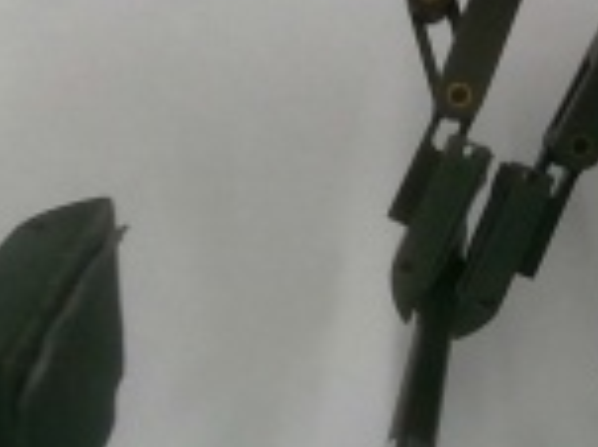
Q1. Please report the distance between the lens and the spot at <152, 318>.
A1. 23 cm, roughly.

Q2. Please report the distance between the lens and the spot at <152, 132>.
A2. 29 cm, roughly.

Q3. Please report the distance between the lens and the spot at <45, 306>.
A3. 8 cm, roughly.

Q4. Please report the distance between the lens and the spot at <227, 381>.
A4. 22 cm, roughly.

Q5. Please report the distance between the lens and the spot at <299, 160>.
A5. 29 cm, roughly.

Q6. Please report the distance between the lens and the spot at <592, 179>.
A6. 32 cm, roughly.

